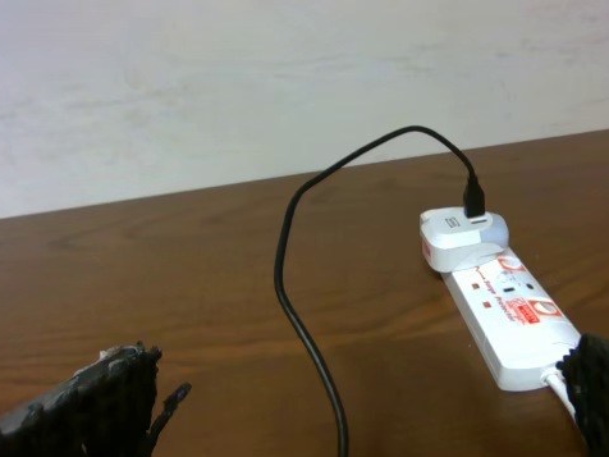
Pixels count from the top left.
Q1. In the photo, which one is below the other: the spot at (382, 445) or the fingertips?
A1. the spot at (382, 445)

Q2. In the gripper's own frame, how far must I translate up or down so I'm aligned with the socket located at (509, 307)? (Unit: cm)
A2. 10.8 cm down

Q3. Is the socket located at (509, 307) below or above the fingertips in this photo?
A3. above

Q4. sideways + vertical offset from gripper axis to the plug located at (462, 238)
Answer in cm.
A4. 8.7 cm to the right and 7.4 cm down

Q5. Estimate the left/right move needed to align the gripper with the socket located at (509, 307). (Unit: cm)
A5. 11.5 cm to the right

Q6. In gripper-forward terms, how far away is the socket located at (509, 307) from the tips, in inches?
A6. about 7.1 in

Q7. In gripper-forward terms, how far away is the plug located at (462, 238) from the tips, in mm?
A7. about 228 mm

